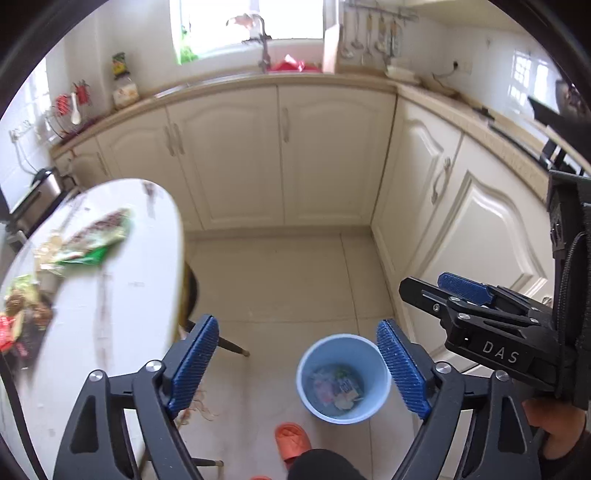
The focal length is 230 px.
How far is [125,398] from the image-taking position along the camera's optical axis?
54 mm

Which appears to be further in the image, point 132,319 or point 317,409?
point 317,409

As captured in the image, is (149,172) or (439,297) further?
(149,172)

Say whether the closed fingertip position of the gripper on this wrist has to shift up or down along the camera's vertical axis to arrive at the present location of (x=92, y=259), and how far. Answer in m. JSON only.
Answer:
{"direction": "up", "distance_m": 0.033}

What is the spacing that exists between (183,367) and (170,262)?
0.145 m

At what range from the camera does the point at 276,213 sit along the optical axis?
1073 mm

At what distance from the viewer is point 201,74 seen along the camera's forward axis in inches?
38.03

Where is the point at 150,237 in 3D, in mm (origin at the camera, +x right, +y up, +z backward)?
(-152, 21, -216)

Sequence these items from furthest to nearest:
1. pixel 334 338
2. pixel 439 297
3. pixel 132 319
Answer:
pixel 334 338 → pixel 132 319 → pixel 439 297

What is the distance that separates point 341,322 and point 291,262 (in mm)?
366

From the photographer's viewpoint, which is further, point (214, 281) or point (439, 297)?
point (214, 281)

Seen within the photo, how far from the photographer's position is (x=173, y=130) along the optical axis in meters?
0.730

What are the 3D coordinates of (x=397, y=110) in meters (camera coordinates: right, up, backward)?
(0.373, 0.530, -0.671)

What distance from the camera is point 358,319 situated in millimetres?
899

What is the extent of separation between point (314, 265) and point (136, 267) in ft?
3.035

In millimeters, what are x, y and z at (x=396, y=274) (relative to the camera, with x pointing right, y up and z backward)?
(404, -66, -874)

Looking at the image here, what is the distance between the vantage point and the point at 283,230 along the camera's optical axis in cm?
114.9

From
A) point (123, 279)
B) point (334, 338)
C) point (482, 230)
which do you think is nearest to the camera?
point (123, 279)

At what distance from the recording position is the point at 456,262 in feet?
1.566

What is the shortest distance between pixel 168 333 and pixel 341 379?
0.713m

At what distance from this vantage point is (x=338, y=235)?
1.197 meters

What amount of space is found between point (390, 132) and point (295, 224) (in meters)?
0.606

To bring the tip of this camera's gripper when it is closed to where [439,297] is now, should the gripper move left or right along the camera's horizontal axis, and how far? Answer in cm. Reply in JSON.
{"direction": "right", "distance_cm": 9.1}

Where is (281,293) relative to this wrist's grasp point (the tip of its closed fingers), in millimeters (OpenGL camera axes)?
(-53, -116, -854)

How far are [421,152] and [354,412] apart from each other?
2.655 feet

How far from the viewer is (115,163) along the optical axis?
0.781m

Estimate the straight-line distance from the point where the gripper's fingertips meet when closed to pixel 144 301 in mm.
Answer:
129
